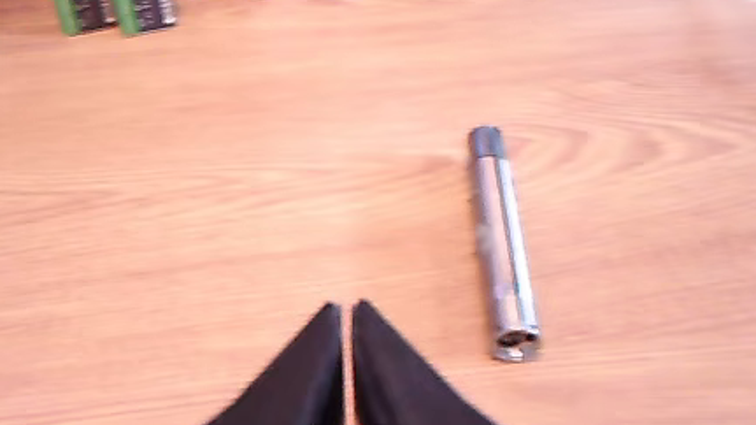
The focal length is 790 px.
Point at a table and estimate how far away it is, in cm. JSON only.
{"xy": [97, 213], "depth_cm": 33.9}
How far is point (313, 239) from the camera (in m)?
0.317
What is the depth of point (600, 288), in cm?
28.7
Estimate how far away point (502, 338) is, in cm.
26.1
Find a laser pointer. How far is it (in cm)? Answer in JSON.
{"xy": [506, 243], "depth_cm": 28.5}
